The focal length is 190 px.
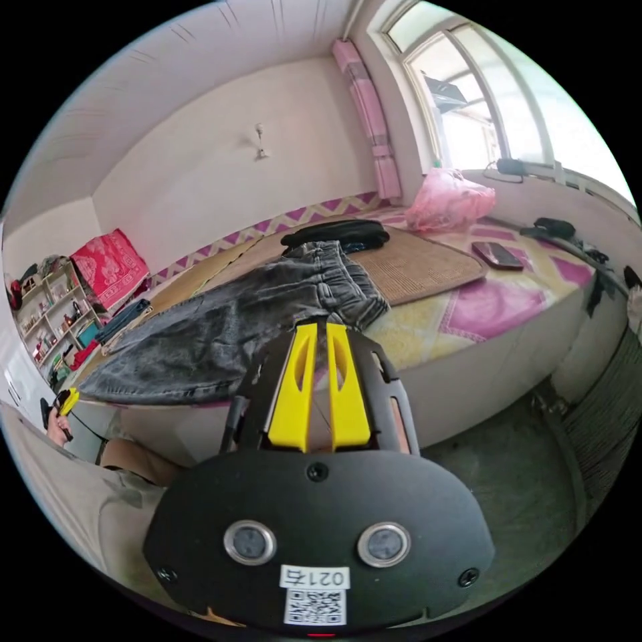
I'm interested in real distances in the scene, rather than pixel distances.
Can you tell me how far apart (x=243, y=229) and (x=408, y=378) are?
3.26 m

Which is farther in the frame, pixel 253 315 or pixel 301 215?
pixel 301 215

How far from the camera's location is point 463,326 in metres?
0.46

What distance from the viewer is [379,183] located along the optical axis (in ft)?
7.91

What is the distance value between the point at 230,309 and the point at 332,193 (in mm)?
2867

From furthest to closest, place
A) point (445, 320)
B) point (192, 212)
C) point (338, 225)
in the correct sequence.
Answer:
point (192, 212)
point (338, 225)
point (445, 320)

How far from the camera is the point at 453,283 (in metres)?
0.57

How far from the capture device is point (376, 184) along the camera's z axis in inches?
100.81

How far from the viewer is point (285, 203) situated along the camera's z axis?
2.61m

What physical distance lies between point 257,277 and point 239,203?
2517mm

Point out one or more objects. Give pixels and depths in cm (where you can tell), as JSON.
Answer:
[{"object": "black garment", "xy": [341, 234], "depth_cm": 102.3}, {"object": "woven mat", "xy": [414, 268], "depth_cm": 73.0}, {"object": "pale grey washed jeans", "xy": [227, 322], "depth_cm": 62.0}, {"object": "phone", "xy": [498, 255]}, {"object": "pink bag", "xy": [448, 200], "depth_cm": 94.4}]

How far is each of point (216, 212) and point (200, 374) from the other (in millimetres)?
3173

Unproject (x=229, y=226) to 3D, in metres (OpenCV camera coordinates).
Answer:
(-1.565, -1.682, 2.662)

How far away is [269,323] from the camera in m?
0.57

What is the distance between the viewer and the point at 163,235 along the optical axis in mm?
2475

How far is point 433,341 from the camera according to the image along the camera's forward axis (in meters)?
0.45

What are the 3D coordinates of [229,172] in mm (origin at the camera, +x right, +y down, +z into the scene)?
(-1480, -2419, 2163)

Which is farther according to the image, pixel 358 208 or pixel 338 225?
pixel 358 208
